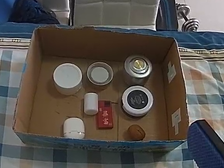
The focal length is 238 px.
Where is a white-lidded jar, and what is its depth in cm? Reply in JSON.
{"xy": [67, 78], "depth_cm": 54.3}
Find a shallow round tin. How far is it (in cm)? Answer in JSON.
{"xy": [99, 75], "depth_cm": 57.2}
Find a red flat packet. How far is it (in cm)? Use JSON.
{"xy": [105, 118], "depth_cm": 52.2}
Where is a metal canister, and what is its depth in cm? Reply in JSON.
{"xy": [138, 68], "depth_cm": 54.6}
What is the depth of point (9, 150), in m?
0.472
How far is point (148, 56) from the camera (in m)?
0.603
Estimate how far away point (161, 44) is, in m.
0.565
